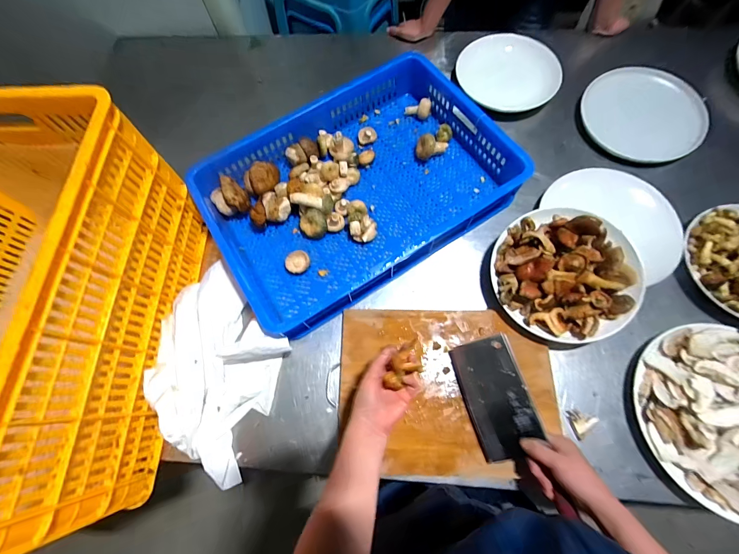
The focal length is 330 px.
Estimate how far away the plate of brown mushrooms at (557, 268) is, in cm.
59.0
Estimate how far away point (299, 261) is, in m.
0.661
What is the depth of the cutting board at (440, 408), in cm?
57.5
